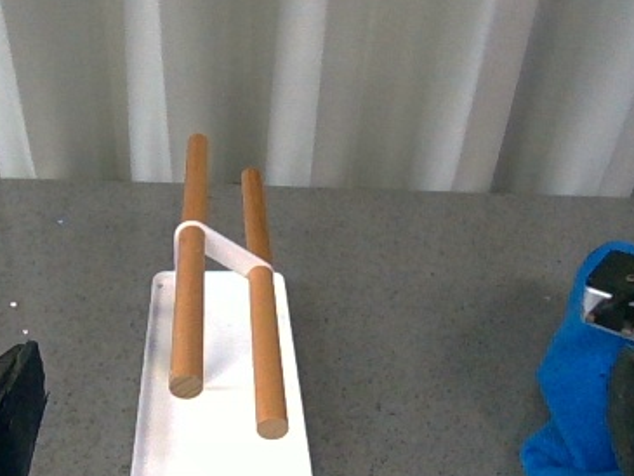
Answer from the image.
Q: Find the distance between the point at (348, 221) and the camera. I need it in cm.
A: Approx. 69.0 centimetres.
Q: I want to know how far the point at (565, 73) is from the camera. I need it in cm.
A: Approx. 73.0 centimetres.
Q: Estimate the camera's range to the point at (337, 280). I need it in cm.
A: Approx. 59.9 centimetres.
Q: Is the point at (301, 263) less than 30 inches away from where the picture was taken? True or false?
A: True.
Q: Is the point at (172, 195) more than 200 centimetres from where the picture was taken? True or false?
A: False.
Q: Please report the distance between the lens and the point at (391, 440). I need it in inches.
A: Approx. 17.7 inches.
